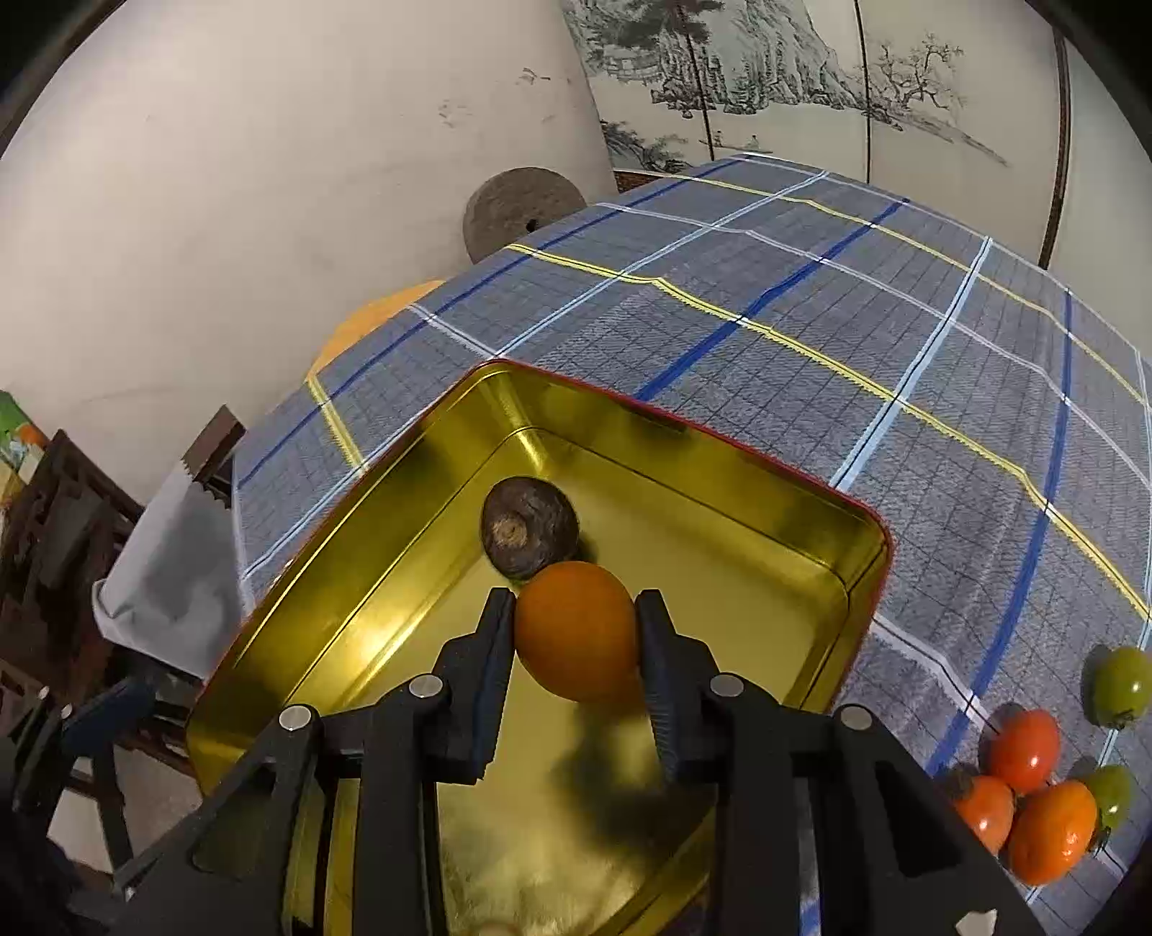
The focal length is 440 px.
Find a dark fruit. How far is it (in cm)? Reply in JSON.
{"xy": [530, 528], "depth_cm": 16.0}
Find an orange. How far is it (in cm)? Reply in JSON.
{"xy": [577, 645], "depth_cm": 10.1}
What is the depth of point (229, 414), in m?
0.67
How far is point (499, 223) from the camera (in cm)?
126.7
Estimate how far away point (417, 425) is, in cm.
17.5
